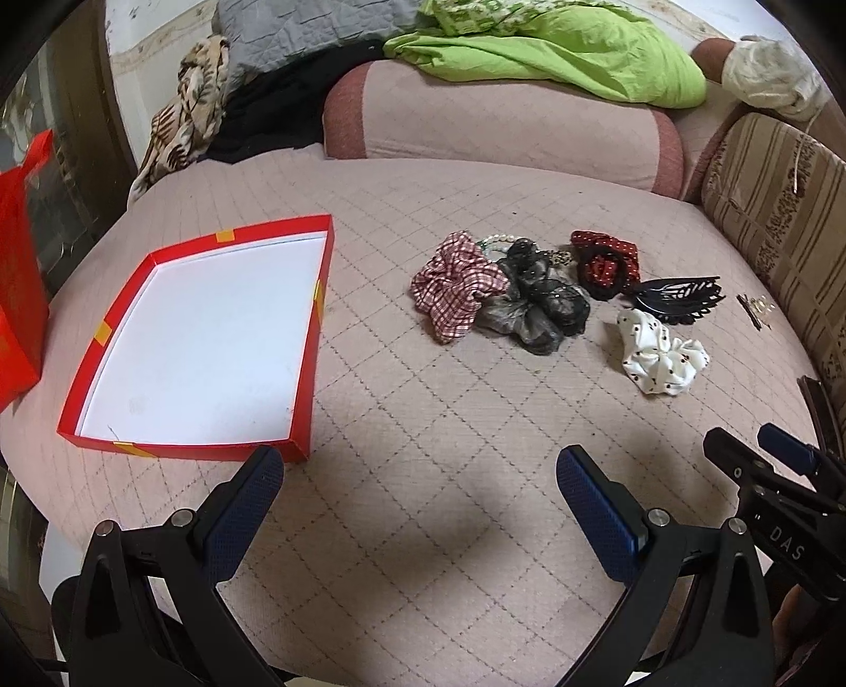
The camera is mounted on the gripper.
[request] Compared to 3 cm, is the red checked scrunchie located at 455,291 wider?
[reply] yes
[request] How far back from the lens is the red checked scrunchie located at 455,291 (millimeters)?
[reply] 210 mm
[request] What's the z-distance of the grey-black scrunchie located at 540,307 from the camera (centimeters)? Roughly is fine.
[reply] 23 cm
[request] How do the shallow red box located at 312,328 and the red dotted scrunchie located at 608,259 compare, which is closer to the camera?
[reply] the shallow red box
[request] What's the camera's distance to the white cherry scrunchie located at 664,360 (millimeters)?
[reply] 195 mm
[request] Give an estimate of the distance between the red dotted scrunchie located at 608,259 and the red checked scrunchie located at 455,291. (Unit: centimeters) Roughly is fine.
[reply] 19 cm
